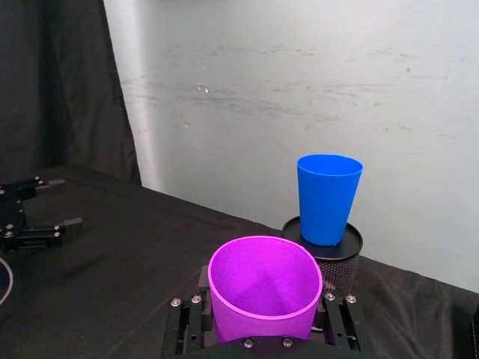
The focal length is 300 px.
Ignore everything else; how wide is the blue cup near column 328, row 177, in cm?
5.0

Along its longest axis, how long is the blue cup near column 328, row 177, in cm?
9.7

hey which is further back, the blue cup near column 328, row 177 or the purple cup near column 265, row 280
blue cup

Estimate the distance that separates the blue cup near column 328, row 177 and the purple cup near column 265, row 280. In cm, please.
13.7

